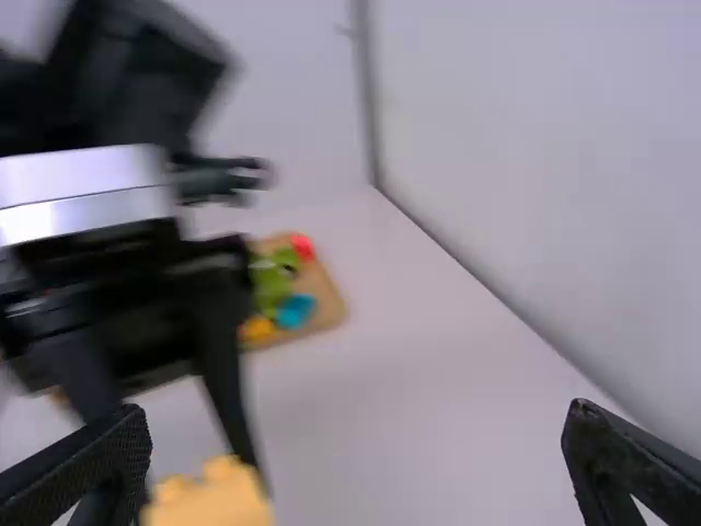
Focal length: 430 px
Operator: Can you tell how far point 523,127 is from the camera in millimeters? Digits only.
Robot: 476
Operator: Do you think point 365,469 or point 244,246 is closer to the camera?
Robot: point 244,246
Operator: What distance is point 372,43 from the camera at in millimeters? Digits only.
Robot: 774
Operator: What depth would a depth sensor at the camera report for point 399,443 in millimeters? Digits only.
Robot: 418
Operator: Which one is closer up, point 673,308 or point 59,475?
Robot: point 59,475
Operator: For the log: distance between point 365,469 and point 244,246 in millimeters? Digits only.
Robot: 295
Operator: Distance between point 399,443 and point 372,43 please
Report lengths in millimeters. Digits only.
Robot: 679
